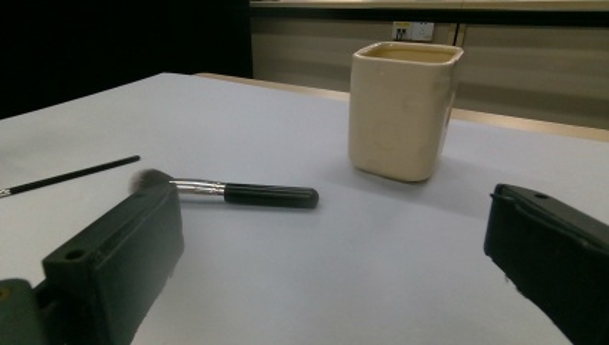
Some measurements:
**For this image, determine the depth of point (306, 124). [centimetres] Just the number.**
41.4

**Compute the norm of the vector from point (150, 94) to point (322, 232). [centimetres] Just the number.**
46.8

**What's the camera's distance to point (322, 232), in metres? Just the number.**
0.237

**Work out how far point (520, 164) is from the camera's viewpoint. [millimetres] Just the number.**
309

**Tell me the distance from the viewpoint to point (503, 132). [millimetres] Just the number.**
373

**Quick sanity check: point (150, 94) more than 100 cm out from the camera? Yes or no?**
No.

